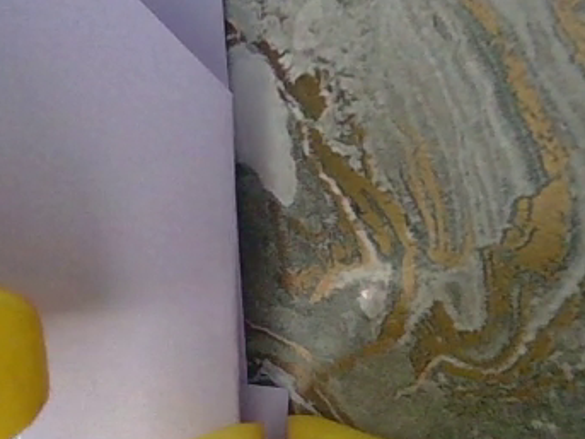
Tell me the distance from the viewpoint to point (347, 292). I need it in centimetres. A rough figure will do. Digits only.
8
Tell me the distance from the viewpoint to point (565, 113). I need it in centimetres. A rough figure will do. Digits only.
6
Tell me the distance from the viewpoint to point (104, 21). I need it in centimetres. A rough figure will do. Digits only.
9
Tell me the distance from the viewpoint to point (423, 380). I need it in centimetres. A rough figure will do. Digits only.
8
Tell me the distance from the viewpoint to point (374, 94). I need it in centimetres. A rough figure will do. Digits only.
8
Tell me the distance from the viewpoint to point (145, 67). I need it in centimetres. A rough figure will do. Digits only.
9
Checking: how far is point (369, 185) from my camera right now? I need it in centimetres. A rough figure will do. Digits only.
8
